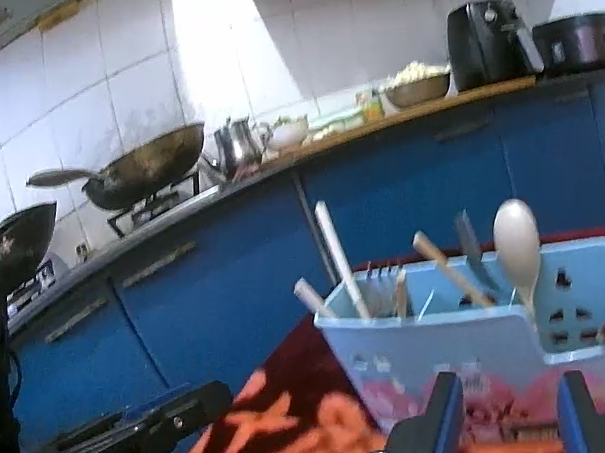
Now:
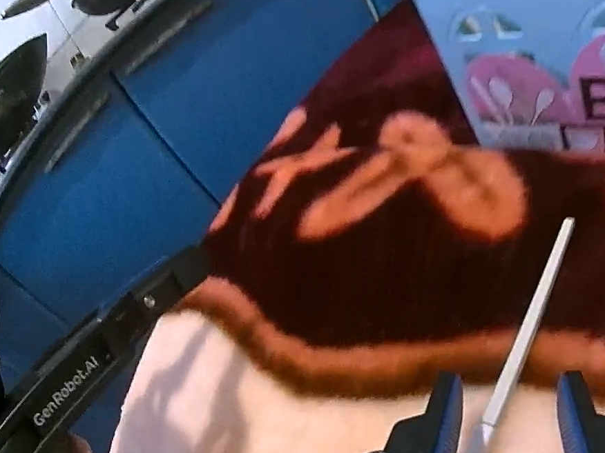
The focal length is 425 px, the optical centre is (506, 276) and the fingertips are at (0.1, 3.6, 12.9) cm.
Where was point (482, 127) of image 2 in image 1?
[380, 420]
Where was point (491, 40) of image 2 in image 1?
[373, 371]
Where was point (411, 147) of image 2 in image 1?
[335, 427]
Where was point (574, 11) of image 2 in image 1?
[417, 357]
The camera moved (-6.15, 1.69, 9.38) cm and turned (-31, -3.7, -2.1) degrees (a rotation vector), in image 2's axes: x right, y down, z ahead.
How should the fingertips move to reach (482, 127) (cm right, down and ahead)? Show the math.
Same point in image 1: (380, 420)
Lens distortion: too large to triangulate
Estimated depth: about 21.6 cm
Right of the camera: about -1.3 cm
Down from the camera: about -8.0 cm
Offset = (right, down, depth) - fingertips = (-1.3, -8.0, 21.6) - (0.1, 3.6, 12.9) = (-1.4, -11.6, 8.7) cm
Would the fingertips close on that exact spot? no
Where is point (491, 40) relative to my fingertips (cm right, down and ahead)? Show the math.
Same point in image 1: (373, 371)
Lens distortion: too large to triangulate
Estimated depth: about 16.3 cm
Right of the camera: about -0.7 cm
Down from the camera: about -10.2 cm
Offset = (right, down, depth) - fingertips = (-0.7, -10.2, 16.3) - (0.1, 3.6, 12.9) = (-0.8, -13.8, 3.4) cm
Would the fingertips close on that exact spot? no
